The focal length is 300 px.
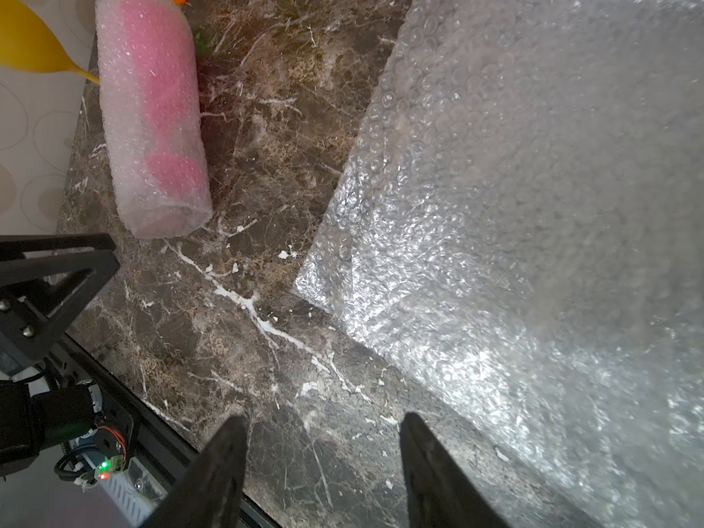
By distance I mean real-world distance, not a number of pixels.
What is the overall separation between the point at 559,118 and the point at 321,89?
0.189 meters

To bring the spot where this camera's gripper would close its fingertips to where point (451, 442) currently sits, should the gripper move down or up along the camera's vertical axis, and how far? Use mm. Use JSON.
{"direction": "down", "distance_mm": 65}

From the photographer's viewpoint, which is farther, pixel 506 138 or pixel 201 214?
pixel 201 214

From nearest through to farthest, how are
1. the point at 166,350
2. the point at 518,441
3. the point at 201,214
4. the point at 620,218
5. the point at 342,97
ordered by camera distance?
the point at 620,218 < the point at 518,441 < the point at 342,97 < the point at 201,214 < the point at 166,350

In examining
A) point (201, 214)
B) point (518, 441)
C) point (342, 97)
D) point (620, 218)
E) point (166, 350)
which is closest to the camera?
point (620, 218)

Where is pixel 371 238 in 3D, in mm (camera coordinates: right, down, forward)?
(14, -19, 235)

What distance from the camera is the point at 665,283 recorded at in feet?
0.534

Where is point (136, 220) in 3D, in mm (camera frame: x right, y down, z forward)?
(-212, -40, 269)

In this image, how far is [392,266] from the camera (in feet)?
0.744

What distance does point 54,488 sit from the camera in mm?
412

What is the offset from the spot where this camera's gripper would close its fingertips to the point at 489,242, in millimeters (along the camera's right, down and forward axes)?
(95, -63, 102)

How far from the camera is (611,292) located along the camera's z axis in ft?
0.563

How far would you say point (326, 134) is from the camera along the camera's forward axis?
27.1cm

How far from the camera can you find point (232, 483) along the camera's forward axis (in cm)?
8.0

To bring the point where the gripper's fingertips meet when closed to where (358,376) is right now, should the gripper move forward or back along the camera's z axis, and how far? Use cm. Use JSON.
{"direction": "forward", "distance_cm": 14.7}

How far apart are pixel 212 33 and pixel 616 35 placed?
38.4cm

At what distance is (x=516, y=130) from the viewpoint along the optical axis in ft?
0.640

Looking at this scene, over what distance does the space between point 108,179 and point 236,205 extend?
278 millimetres

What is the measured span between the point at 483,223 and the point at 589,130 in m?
0.070

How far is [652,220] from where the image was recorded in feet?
0.544

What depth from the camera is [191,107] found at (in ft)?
1.021

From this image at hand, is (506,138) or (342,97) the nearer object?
(506,138)

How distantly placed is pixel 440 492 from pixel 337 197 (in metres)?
0.202

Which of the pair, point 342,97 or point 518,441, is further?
point 342,97

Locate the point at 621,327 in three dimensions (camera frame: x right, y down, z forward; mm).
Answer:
(138, 31, 170)

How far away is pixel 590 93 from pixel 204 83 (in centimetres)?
37.2

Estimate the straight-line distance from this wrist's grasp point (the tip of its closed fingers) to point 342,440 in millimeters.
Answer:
171
